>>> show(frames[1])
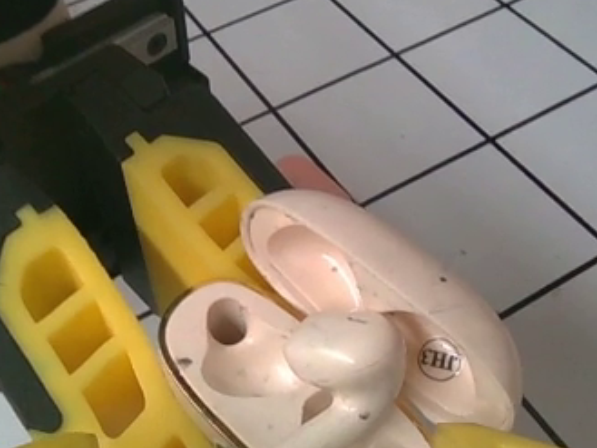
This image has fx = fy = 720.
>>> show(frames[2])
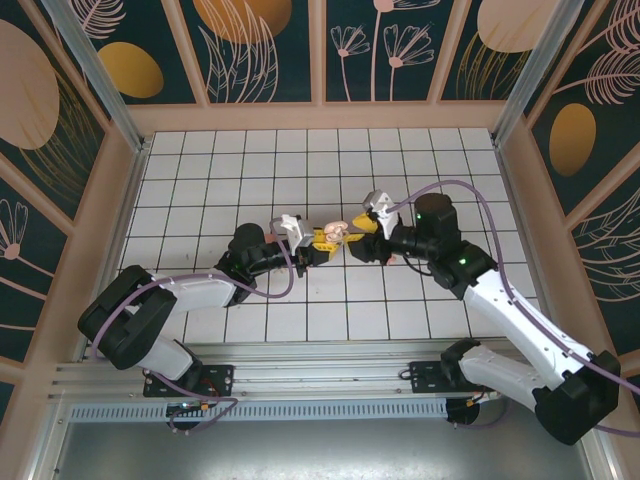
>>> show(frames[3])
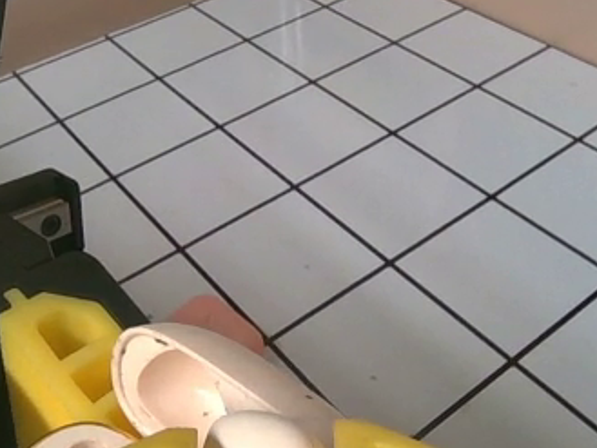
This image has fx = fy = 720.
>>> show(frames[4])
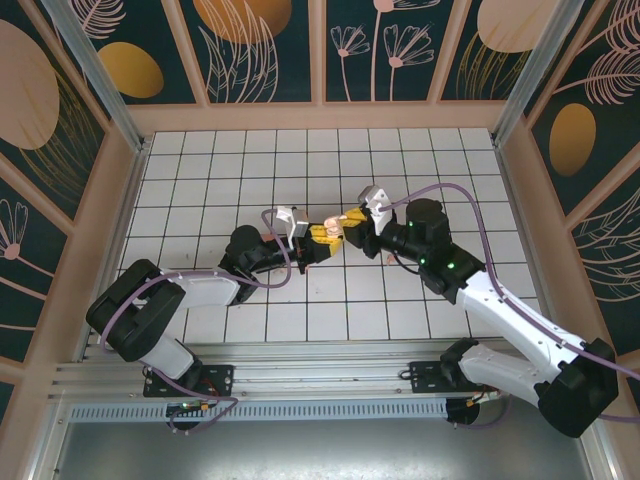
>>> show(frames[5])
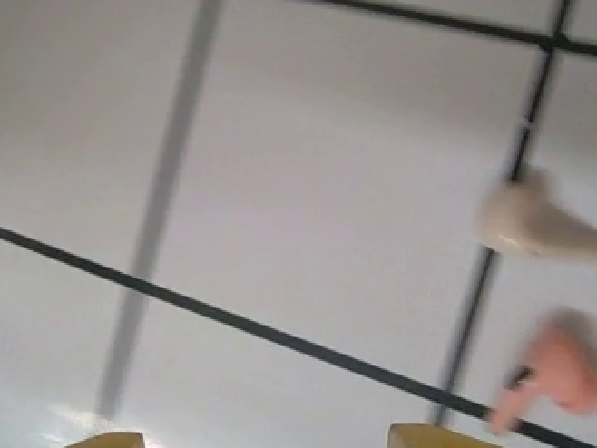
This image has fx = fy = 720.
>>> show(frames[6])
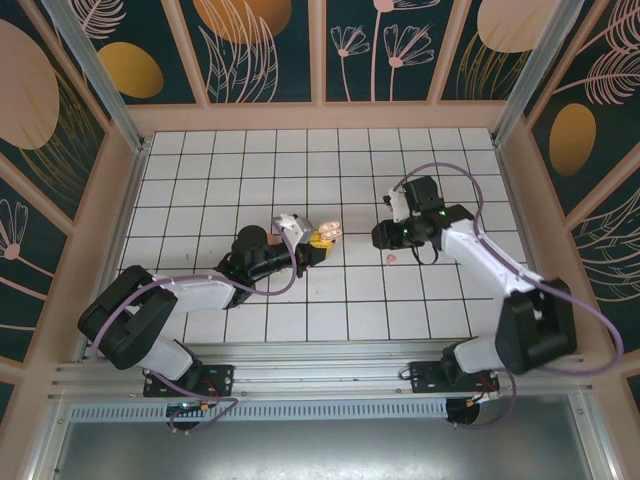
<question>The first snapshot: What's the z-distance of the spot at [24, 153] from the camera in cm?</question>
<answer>Roughly 14.5 cm.</answer>
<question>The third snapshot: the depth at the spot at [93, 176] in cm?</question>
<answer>Looks like 54.8 cm.</answer>
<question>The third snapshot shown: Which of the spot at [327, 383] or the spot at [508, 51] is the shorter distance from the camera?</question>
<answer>That would be the spot at [327, 383].</answer>
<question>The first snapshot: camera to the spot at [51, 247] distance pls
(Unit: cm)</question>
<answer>Approximately 12.6 cm.</answer>
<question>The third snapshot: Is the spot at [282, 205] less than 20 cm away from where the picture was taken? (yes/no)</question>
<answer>no</answer>
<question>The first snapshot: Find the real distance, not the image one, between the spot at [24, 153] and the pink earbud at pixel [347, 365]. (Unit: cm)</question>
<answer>Just about 8.4 cm.</answer>
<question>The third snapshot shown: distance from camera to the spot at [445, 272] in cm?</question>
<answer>Estimated at 46.9 cm.</answer>
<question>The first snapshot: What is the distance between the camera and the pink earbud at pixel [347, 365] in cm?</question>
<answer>10.4 cm from the camera.</answer>
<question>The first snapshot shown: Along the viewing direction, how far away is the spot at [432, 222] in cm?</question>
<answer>41.8 cm or so.</answer>
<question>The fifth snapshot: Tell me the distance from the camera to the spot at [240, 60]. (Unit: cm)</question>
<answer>It's 21.6 cm away.</answer>
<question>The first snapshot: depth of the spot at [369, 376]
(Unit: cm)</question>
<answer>It's about 10.4 cm away.</answer>
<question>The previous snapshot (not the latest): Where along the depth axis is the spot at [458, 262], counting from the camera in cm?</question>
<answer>Maybe 20.0 cm.</answer>
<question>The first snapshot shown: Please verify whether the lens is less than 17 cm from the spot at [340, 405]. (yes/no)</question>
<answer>yes</answer>
